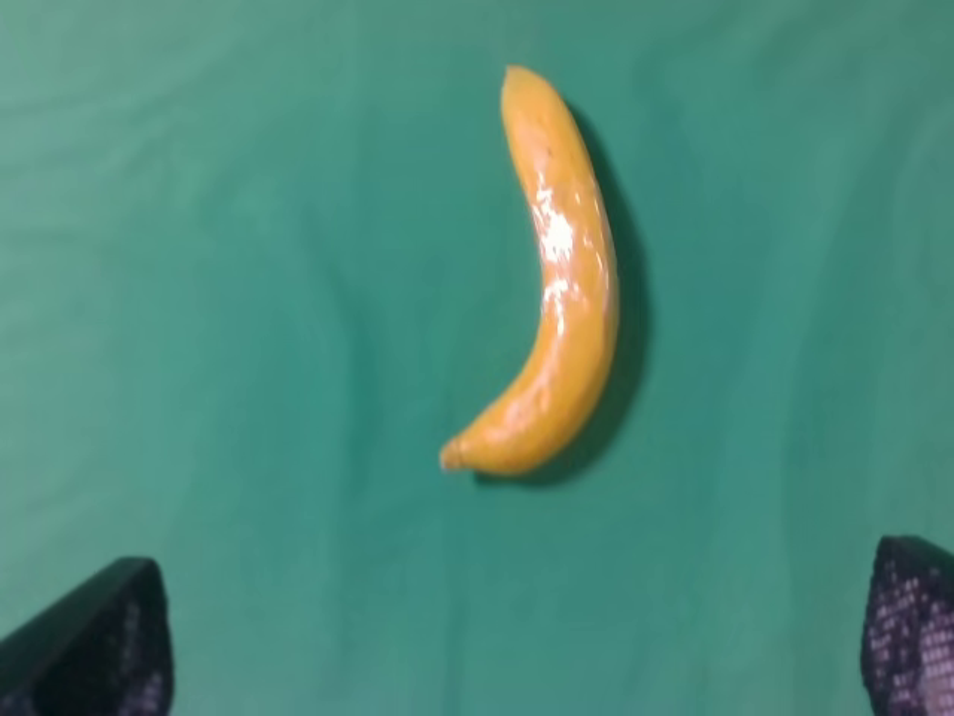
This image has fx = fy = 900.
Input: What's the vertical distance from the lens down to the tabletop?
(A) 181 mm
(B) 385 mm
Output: B
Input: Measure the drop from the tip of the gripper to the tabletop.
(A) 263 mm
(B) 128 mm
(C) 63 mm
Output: A
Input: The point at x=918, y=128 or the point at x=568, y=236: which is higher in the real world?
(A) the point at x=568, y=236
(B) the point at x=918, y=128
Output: A
